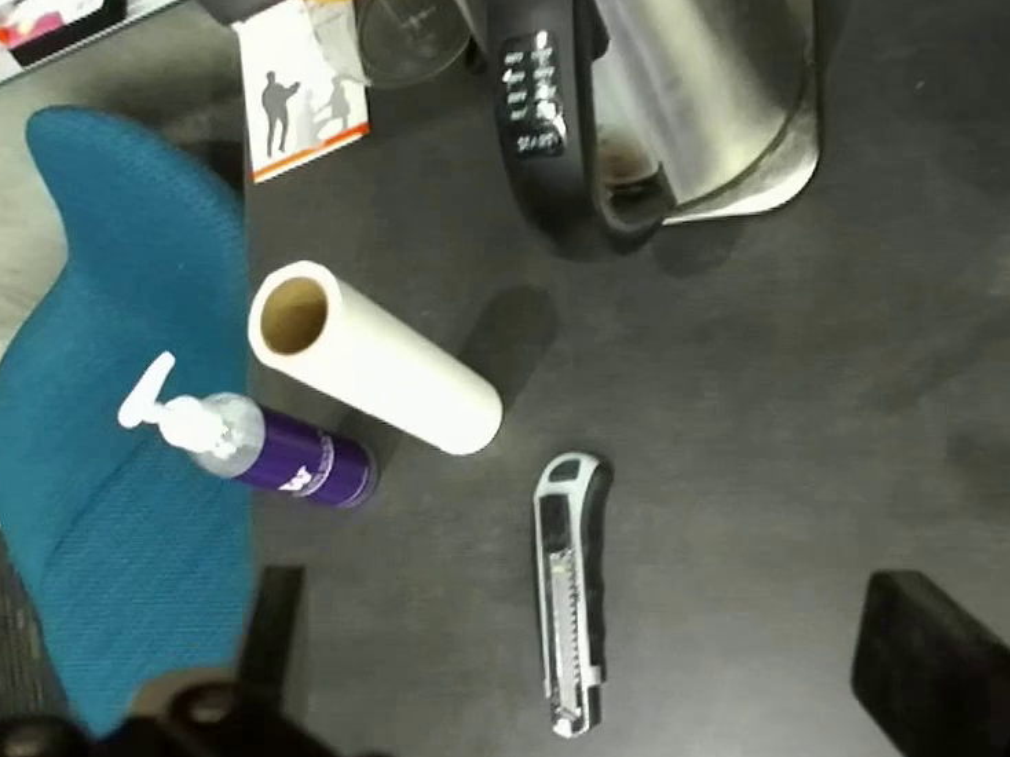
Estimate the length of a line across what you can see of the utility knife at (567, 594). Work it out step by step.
True span ≈ 16.9 cm
Endpoints: (563, 737), (571, 452)
Span in pixels = √((571 − 563)² + (737 − 452)²) = 285 px
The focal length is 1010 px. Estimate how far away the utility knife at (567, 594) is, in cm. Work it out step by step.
Distance from the camera = focal length × true span ÷ span in pixels = 1010 × 16.9 ÷ 285 = 59.9 cm
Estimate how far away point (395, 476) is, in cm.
67.9
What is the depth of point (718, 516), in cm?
57.0
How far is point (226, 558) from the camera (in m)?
1.299
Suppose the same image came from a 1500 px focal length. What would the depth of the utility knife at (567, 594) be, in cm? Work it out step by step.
Distance from the camera = focal length × true span ÷ span in pixels = 1500 × 16.9 ÷ 285 = 88.9 cm
